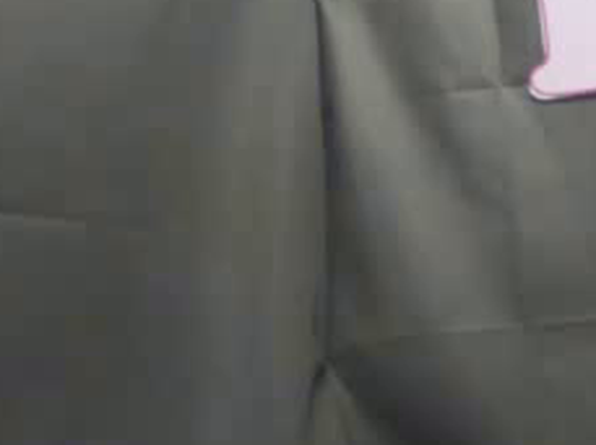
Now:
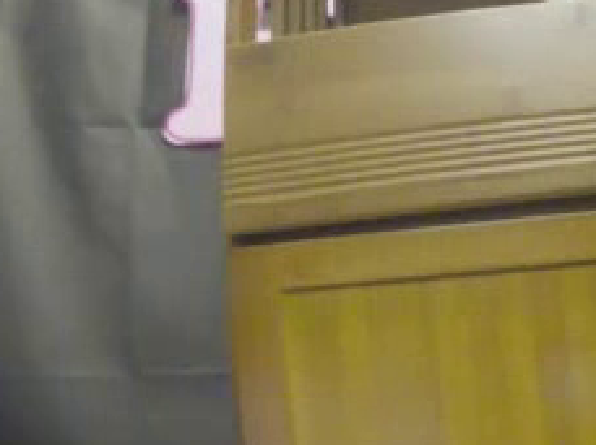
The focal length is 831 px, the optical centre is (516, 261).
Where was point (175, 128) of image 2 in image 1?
[541, 84]
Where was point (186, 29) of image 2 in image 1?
out of view
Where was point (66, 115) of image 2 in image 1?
[428, 82]
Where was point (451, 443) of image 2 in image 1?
out of view
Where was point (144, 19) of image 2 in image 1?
out of view
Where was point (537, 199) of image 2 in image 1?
out of view
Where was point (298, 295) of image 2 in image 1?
out of view
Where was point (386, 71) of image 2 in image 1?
out of view
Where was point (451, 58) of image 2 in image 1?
out of view
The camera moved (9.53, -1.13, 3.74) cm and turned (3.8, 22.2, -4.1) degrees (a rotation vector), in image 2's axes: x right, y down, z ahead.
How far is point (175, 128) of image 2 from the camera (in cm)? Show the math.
In image 1: (541, 84)
Lens distortion: too large to triangulate
Depth by eye ≈ 119.7 cm
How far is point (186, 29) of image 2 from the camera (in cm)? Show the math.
In image 1: out of view, so can't triangulate
Depth by eye ≈ 125.0 cm
